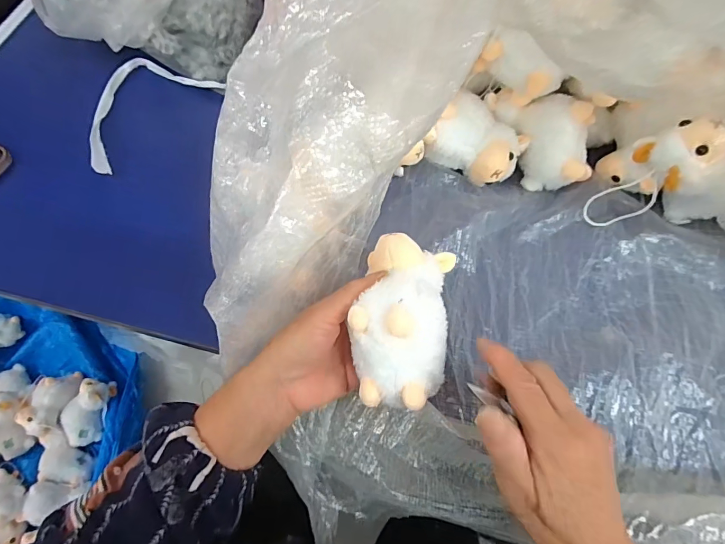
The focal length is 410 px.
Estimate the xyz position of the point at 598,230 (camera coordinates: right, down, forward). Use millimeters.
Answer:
(219, -39, 406)

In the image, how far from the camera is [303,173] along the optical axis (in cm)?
21.6

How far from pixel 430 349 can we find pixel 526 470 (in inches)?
3.30

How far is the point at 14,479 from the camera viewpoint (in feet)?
2.195

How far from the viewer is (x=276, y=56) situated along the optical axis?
21.6 centimetres

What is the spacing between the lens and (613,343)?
36.0 cm

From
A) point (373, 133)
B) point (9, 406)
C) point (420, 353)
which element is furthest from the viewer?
point (9, 406)

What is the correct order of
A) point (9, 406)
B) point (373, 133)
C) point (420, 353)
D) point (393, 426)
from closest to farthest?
point (373, 133), point (420, 353), point (393, 426), point (9, 406)

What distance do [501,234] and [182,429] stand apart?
32.4 centimetres

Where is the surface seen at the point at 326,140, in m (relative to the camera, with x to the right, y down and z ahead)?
(-0.020, -0.071, 0.216)

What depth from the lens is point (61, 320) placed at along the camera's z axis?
2.520ft

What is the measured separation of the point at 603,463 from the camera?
24.5 centimetres

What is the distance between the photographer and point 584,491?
0.235 metres

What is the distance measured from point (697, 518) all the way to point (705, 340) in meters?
0.147

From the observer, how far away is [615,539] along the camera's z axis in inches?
9.61

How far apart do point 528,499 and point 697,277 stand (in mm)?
302

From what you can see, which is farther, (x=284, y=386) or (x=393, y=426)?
(x=393, y=426)

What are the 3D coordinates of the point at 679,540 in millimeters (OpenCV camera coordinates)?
(209, 179, 294)

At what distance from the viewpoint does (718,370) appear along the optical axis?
36.5cm

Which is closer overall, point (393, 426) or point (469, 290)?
point (393, 426)

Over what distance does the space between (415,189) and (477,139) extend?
2.90 inches

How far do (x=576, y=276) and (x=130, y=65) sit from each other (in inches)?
20.42

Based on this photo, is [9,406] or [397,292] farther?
[9,406]
